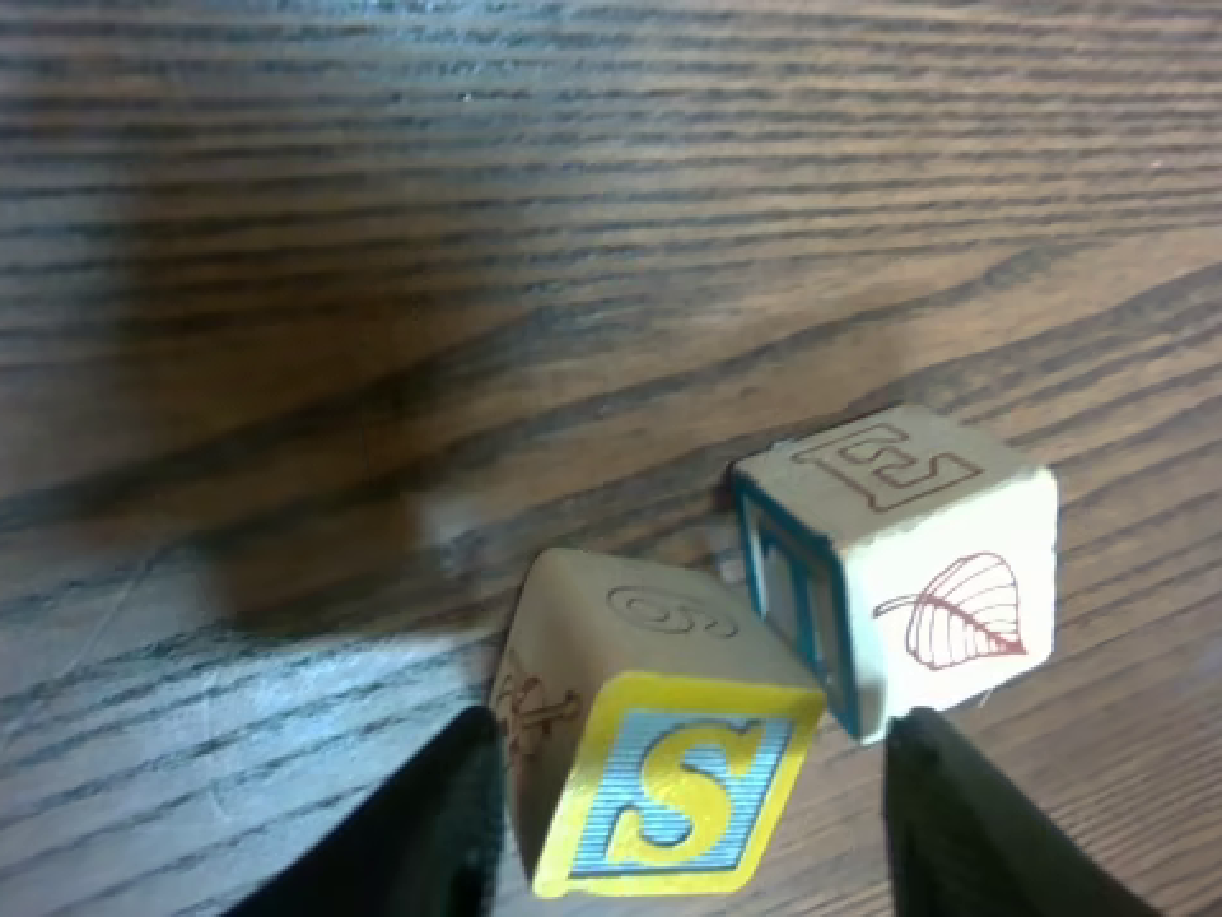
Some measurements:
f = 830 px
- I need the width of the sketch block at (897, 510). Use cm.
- The sketch block at (897, 510): about 4.1 centimetres.
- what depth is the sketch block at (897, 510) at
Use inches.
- The sketch block at (897, 510) sits about 3.8 inches away.
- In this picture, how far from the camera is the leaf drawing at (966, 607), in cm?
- About 10.0 centimetres.
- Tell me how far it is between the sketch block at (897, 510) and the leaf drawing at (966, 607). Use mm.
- About 15 millimetres, straight-line.
